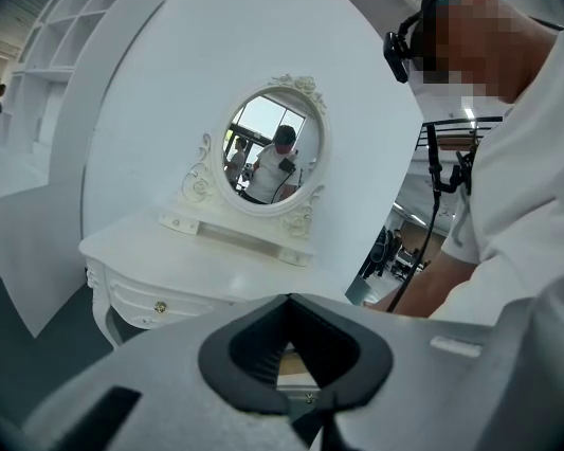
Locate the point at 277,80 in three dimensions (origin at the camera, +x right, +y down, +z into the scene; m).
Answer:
(-0.020, -0.675, 0.588)

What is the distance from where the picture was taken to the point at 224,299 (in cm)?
43.3

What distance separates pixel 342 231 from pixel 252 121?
0.825m

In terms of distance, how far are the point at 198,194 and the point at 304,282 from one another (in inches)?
24.99

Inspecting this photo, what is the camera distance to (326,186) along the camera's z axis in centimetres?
85.8

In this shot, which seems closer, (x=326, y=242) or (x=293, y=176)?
(x=293, y=176)

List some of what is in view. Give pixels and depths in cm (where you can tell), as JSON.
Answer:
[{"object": "oval mirror", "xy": [273, 151]}, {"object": "knob", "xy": [161, 308], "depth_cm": 38.3}]

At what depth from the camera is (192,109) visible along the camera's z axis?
0.558 meters

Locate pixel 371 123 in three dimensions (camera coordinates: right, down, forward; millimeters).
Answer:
(549, -621, 792)

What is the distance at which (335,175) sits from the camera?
33.45 inches

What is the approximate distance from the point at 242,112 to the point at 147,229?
2.126 ft

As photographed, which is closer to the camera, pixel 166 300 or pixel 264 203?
pixel 166 300

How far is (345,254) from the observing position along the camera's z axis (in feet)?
3.569

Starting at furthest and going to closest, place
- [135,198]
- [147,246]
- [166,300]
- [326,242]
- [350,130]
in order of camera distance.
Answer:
[326,242] → [350,130] → [135,198] → [147,246] → [166,300]

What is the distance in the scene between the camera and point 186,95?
532 millimetres

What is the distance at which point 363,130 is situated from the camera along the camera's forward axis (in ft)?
2.613

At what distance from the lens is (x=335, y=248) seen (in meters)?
1.036

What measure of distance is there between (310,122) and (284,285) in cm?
79.8
